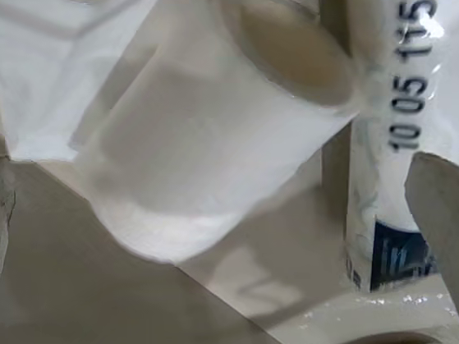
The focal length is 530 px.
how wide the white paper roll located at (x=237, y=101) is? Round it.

~6 cm

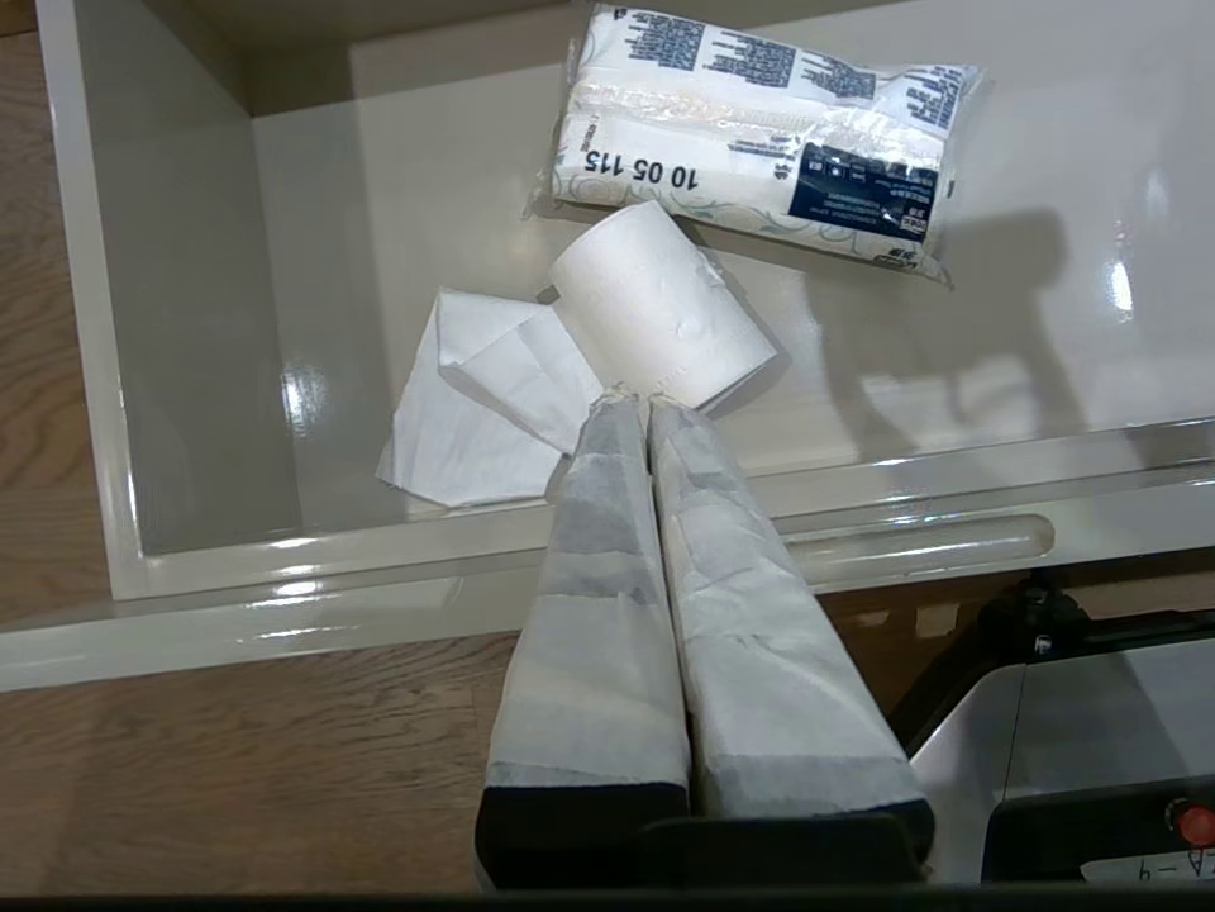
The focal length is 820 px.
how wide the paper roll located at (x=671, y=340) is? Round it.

~8 cm

